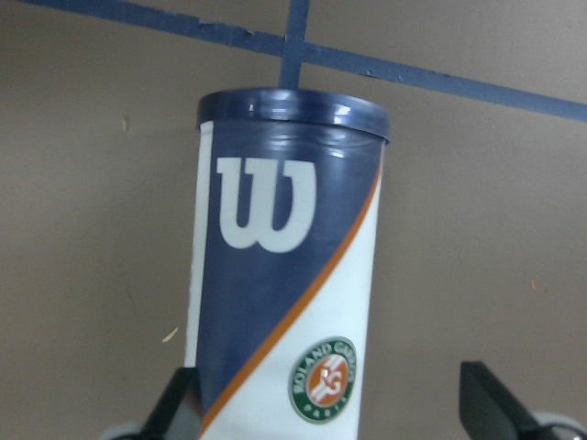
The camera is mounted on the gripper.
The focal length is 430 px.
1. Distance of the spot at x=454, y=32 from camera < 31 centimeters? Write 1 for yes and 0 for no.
1
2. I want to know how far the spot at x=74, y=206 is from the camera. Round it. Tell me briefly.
20 centimeters or so.
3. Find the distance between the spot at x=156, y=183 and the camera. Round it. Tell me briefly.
About 20 centimeters.
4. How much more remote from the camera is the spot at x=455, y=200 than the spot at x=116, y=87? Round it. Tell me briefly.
The spot at x=455, y=200 is 4 centimeters farther back.
